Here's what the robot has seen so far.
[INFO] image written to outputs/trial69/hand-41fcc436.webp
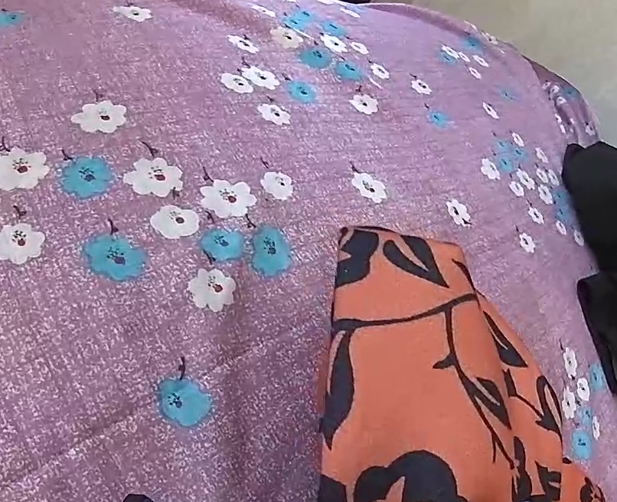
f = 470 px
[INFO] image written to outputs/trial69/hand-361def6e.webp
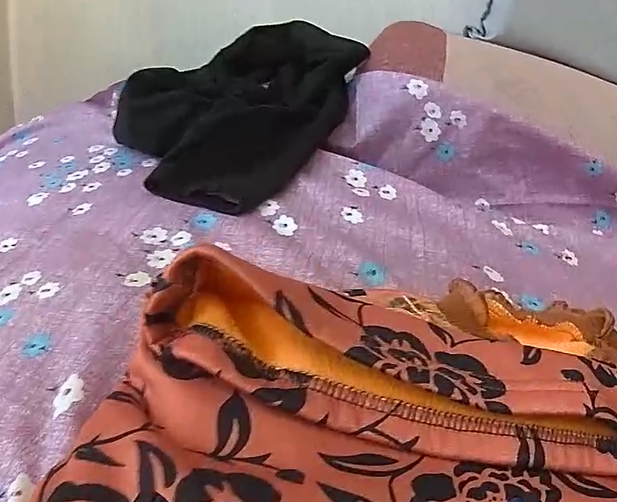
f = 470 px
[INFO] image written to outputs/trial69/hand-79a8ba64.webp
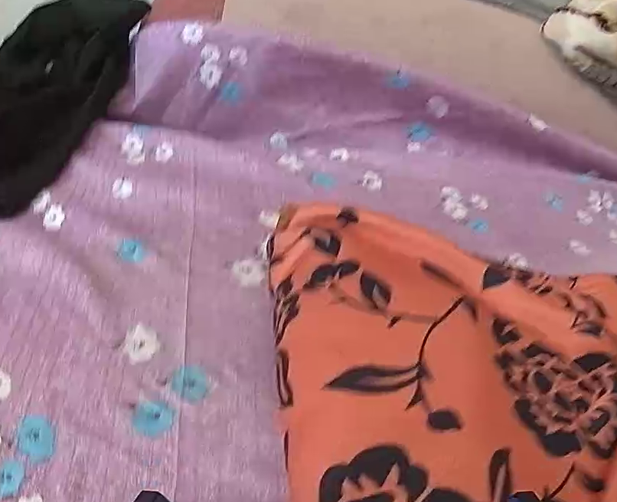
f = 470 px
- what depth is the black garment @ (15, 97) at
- 15.5 in.
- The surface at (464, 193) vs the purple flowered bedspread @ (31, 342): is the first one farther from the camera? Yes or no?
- Yes.
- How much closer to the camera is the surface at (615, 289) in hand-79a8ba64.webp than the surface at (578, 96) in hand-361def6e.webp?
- 8.3 in.
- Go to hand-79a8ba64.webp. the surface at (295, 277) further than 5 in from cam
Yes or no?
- Yes.
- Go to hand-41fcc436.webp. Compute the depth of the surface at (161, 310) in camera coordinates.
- 6.5 in.
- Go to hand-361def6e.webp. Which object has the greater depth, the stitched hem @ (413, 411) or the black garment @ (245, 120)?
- The black garment.
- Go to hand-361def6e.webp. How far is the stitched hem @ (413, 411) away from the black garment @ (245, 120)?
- 14.7 in.
